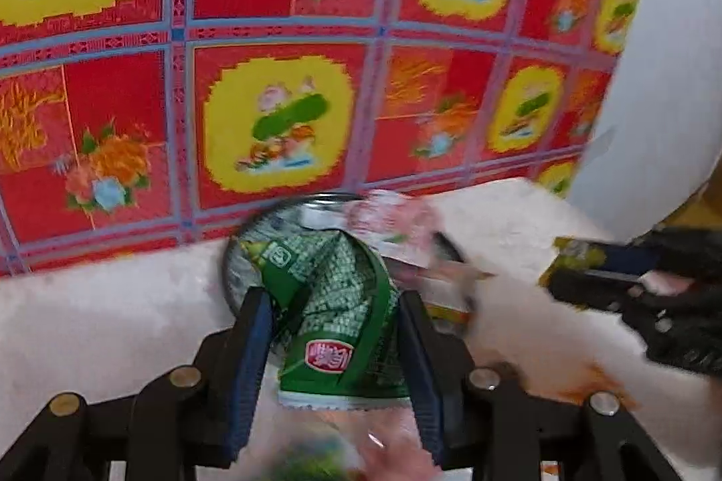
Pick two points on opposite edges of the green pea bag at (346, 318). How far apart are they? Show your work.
Real span ≈ 3.3 cm
Edges: (276, 329), (394, 312)
Span in pixels = sqrt((394 - 276)^2 + (329 - 312)^2) = 119 px
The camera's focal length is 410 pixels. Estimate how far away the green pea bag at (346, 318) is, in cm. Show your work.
Depth = focal length * real span / span in pixels = 410 * 3.3 / 119 = 11.4 cm
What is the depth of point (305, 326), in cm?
10.2
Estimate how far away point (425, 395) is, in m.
0.080
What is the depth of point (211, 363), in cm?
8.4
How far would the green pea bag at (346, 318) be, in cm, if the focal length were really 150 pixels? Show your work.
Depth = focal length * real span / span in pixels = 150 * 3.3 / 119 = 4.2 cm
